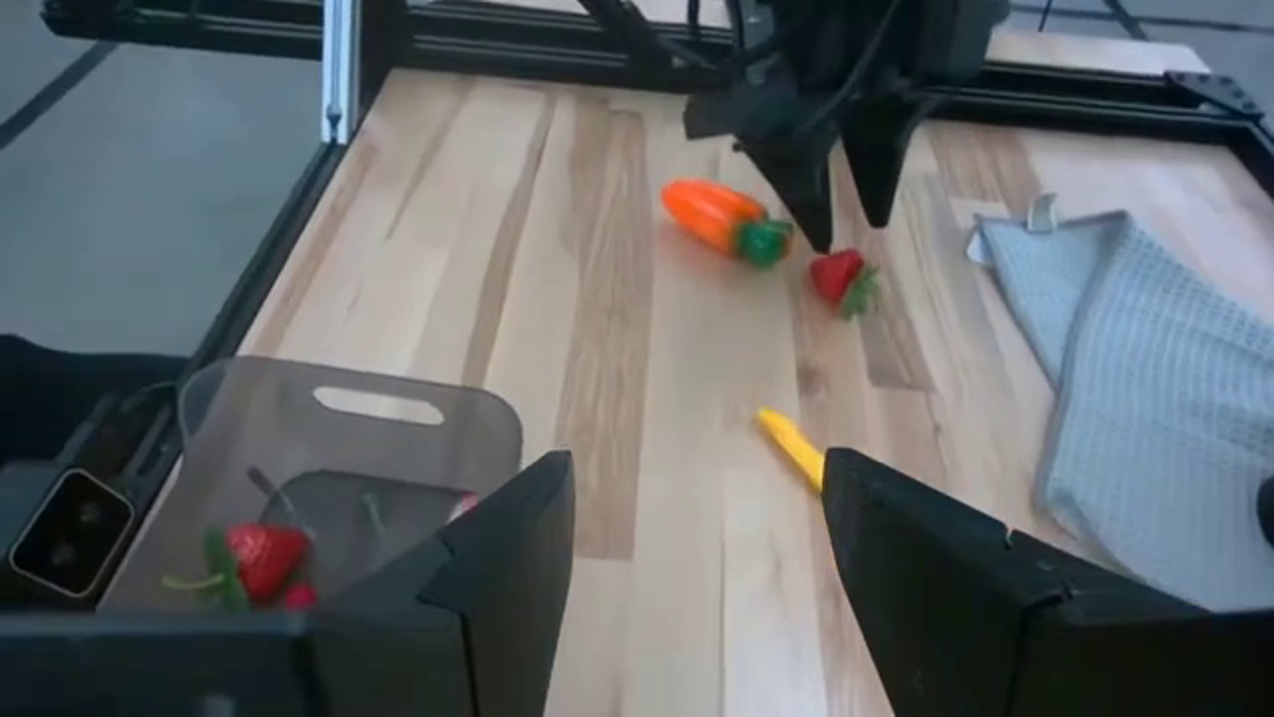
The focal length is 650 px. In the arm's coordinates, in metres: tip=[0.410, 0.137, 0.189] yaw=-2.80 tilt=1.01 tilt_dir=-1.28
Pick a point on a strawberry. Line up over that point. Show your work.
Strawberry: at (843, 275)
Going straight down, the gripper lands at: (623, 699)
Offset right in the image ~ 0.128 m
Offset up in the image ~ 0.232 m
Image right, in the arm's axes = (cos(yaw), sin(yaw)) = (cos(-2.80), sin(-2.80)) = (-0.942, -0.335)
Image up, in the arm's axes = (-sin(yaw), cos(yaw)) = (0.335, -0.942)
Move = offset right * image right + offset up * image up = 0.128 * (-0.942, -0.335) + 0.232 * (0.335, -0.942) = (-0.043, -0.261) m
Target = tip + move = (0.410, 0.137) + (-0.043, -0.261) = (0.367, -0.124) m
Length of the move = sqrt((-0.043)**2 + (-0.261)**2) = 0.265 m
Lined up already (within 0.02 m)? 0.265 >= 0.02, so no
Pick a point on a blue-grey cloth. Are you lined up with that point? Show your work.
Blue-grey cloth: at (1151, 349)
Going straight down, the gripper lands at: (623, 699)
Offset right in the image ~ 0.326 m
Offset up in the image ~ 0.200 m
Image right, in the arm's axes = (cos(yaw), sin(yaw)) = (cos(-2.80), sin(-2.80)) = (-0.942, -0.335)
Image up, in the arm's axes = (-sin(yaw), cos(yaw)) = (0.335, -0.942)
Move = offset right * image right + offset up * image up = 0.326 * (-0.942, -0.335) + 0.200 * (0.335, -0.942) = (-0.240, -0.298) m
Target = tip + move = (0.410, 0.137) + (-0.240, -0.298) = (0.170, -0.161) m
Length of the move = sqrt((-0.240)**2 + (-0.298)**2) = 0.383 m
Lined up (within 0.02 m)? 0.383 >= 0.02, so no
